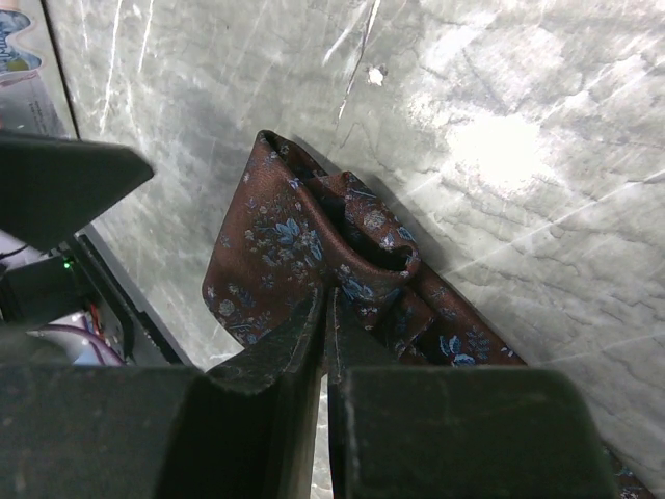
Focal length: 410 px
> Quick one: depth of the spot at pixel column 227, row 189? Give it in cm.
20.2
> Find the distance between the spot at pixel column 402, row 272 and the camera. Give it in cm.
12.1
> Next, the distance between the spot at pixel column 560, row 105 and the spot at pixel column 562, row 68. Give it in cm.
0.8
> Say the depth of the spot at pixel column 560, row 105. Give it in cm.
9.5
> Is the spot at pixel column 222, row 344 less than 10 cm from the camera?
Nope.
